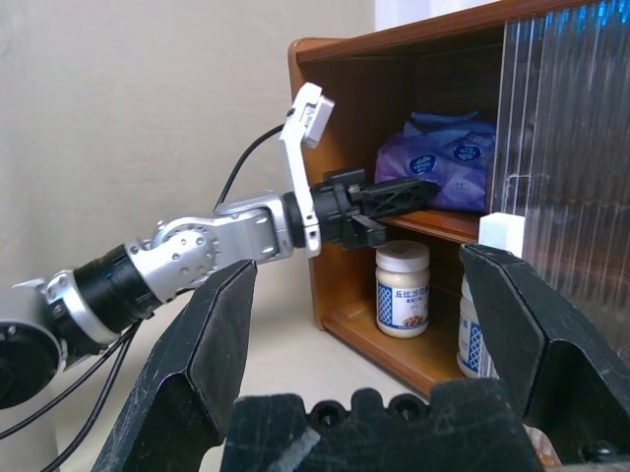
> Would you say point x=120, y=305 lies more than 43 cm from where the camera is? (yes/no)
No.
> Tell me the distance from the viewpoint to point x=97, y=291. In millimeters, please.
The depth is 258 mm.
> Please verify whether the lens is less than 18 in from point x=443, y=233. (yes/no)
Yes.
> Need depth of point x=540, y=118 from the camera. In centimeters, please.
I'd say 22.7 cm.
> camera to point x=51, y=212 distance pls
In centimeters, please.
The depth is 60.1 cm.
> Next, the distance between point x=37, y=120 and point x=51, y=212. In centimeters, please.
About 14.1 cm apart.
